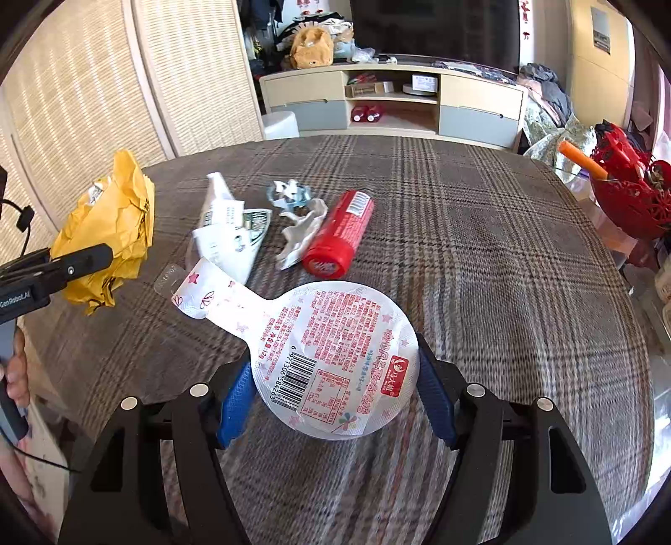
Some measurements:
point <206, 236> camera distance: 17.1 cm
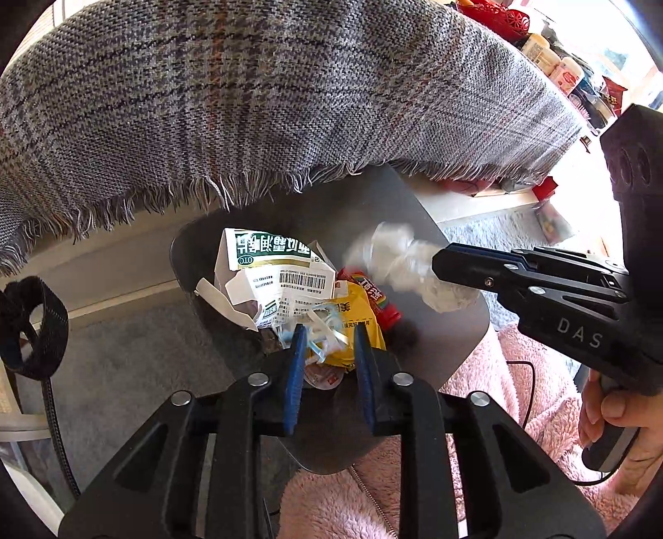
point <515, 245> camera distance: 59.1 cm
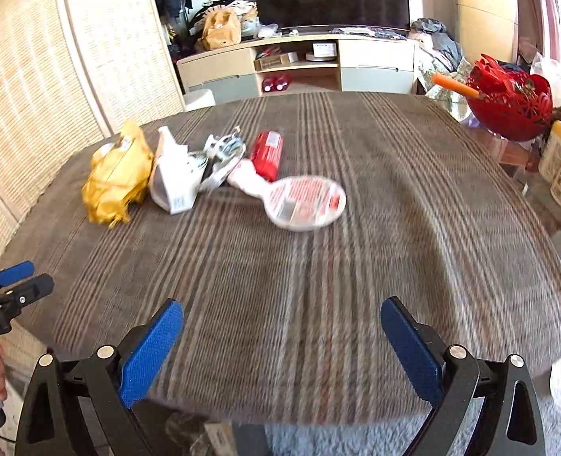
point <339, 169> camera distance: 26.1 cm
